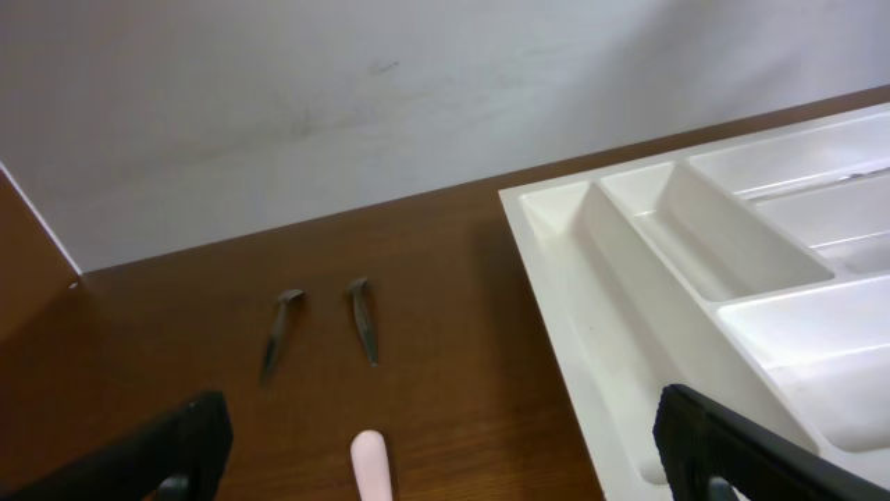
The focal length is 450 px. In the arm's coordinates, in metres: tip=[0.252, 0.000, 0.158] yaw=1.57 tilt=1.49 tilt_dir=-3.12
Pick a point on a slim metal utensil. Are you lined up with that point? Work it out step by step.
Slim metal utensil: pixel (359, 308)
Going straight down, the gripper lands: below the image
Offset right in the image ≈ -0.121 m
Offset up in the image ≈ 0.273 m
Image right, in the arm's axes = (cos(yaw), sin(yaw)) = (cos(1.57), sin(1.57)) = (0.001, 1.000)
Image up, in the arm's axes = (-sin(yaw), cos(yaw)) = (-1.000, 0.001)
Move = offset right · image right + offset up · image up = -0.121 · (0.001, 1.000) + 0.273 · (-1.000, 0.001) = (-0.273, -0.121) m
Goal = tip + move = (0.252, 0.000) + (-0.273, -0.121) = (-0.021, -0.121) m
Distance to move = √((-0.273)² + (-0.121)²) = 0.299 m
Lined up (within 0.02 m)? 0.299 ≥ 0.02, so no
